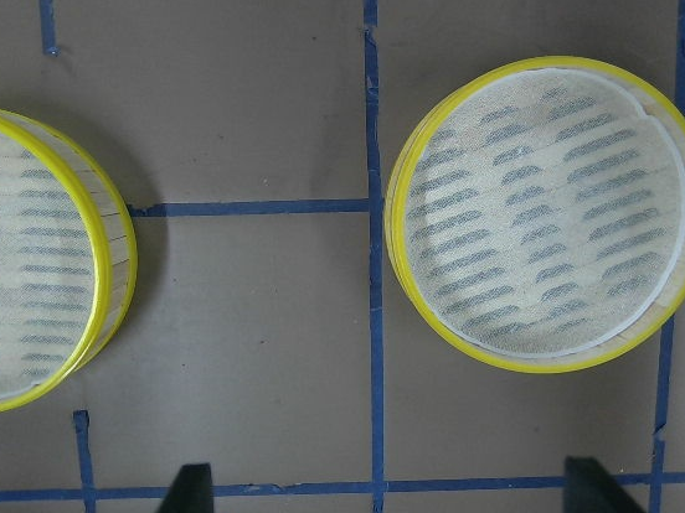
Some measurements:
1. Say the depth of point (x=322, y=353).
around 18.7in
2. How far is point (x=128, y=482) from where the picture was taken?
around 19.3in
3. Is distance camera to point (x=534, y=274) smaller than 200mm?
no
